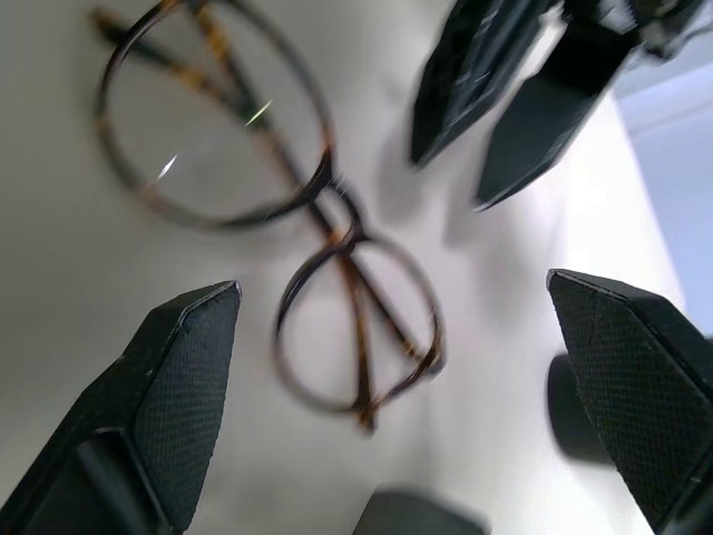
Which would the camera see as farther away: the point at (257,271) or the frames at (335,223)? the frames at (335,223)
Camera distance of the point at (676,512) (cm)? Depth: 6.3 cm.
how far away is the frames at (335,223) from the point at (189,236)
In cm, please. Around 5.1 cm, point to point.
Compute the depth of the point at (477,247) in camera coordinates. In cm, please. 19.9 cm from the camera.
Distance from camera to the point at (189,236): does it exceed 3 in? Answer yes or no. yes
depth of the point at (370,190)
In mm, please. Maybe 156 mm.
